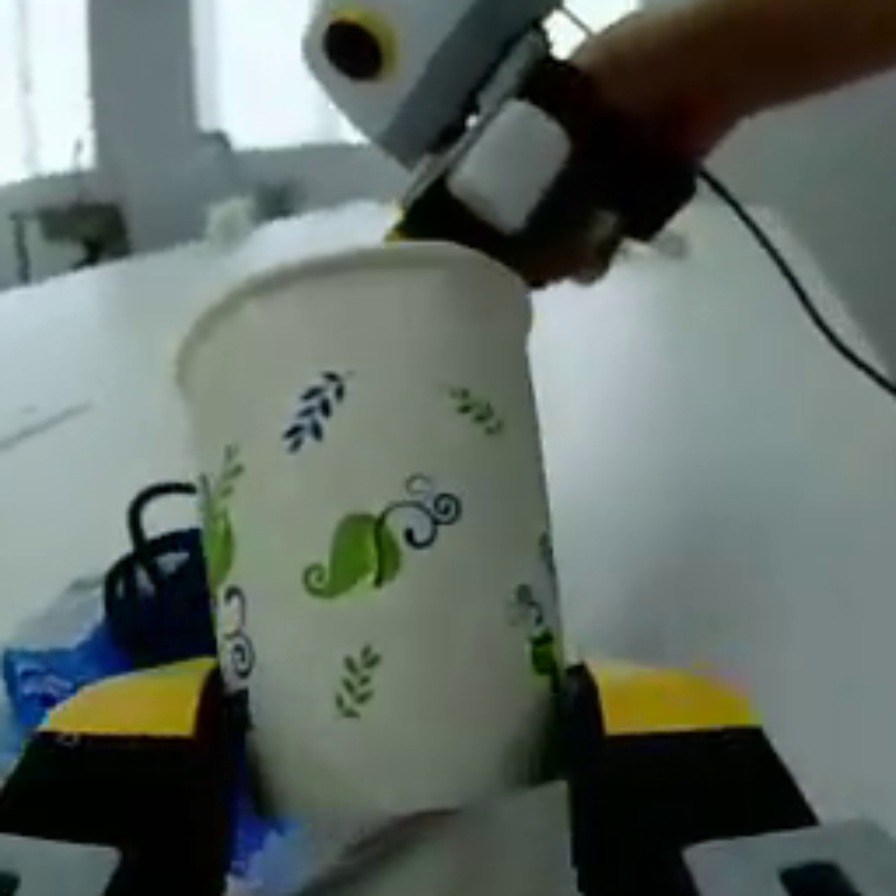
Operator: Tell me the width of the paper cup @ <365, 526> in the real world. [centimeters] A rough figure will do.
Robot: 5 cm.
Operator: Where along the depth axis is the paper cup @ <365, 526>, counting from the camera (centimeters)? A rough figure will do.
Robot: 10 cm.
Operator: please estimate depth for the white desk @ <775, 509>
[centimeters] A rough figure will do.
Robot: 31 cm.
